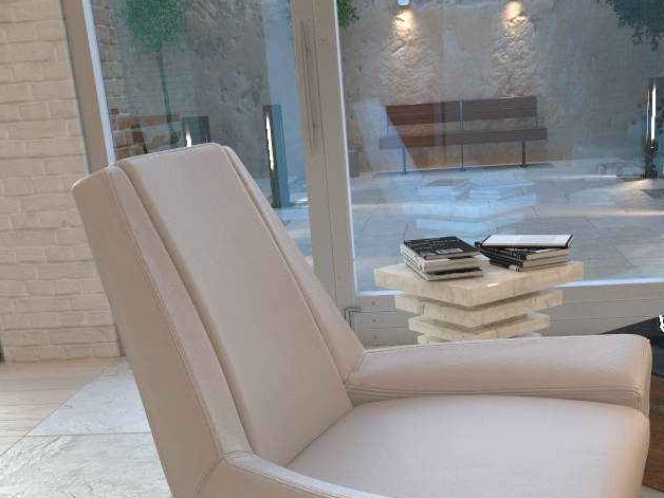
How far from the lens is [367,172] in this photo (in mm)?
4012

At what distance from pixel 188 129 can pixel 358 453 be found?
2575 millimetres

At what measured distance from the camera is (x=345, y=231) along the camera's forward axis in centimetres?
400

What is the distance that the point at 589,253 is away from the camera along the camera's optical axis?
3948 millimetres

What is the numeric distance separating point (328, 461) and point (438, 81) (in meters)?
2.47

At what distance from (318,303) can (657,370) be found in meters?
0.94

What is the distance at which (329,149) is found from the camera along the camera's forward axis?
3955 mm

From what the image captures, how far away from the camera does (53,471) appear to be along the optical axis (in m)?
2.91

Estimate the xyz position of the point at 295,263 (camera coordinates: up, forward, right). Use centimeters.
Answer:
(-3, 203, -8)

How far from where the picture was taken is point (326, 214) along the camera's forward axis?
4001 millimetres

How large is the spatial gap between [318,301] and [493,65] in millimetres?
2125

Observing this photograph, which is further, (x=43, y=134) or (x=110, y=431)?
(x=43, y=134)

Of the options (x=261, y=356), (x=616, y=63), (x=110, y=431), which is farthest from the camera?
(x=616, y=63)

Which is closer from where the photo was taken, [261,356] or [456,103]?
[261,356]

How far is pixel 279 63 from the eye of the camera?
3.99 meters

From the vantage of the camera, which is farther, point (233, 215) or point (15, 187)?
point (15, 187)

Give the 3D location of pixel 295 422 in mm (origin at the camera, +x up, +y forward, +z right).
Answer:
(-349, 1851, -75)

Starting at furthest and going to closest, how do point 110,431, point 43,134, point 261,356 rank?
point 43,134, point 110,431, point 261,356

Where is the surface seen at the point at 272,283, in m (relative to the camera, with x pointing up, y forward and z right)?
(-0.07, 1.93, -0.12)

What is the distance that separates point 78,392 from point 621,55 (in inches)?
100

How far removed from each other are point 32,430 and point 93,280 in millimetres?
978

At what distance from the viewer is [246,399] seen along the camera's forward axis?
169 centimetres

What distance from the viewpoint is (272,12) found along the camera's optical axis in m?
3.96
